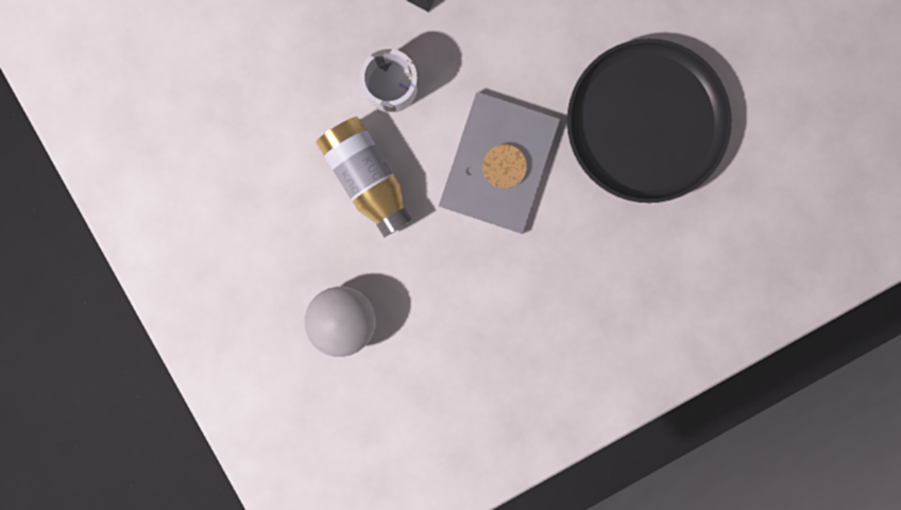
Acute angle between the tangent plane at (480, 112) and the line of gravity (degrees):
90
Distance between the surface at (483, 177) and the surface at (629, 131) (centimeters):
14
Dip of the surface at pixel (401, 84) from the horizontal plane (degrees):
0
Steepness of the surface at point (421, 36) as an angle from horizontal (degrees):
0
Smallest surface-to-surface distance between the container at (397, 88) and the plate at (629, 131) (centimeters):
13
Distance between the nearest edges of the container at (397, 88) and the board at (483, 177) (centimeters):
5
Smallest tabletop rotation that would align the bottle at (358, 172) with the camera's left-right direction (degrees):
58
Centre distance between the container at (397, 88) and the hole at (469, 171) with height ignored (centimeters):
10
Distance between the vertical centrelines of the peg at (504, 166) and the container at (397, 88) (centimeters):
13
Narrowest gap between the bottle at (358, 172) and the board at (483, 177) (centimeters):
3
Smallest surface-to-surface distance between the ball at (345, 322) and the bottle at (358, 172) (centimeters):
5
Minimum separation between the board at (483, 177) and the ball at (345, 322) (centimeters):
10
